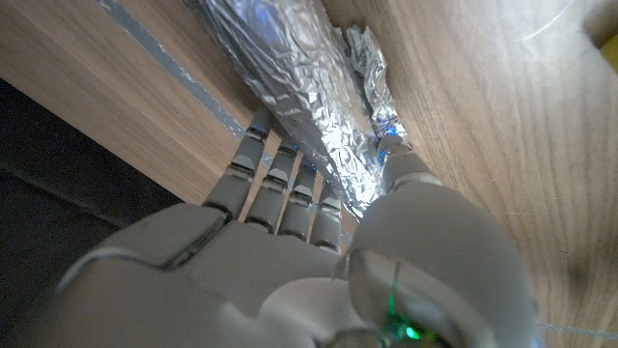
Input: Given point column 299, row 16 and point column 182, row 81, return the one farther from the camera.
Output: Point column 182, row 81.
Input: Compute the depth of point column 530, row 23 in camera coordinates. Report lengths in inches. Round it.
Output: 3 in.
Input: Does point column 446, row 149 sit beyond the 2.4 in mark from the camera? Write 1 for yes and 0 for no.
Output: 1
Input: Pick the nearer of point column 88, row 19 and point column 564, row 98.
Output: Point column 564, row 98.
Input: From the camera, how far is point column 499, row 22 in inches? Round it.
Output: 3 in.
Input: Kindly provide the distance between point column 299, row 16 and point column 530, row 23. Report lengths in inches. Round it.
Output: 3 in.
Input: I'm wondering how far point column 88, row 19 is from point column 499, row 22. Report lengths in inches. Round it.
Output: 9 in.
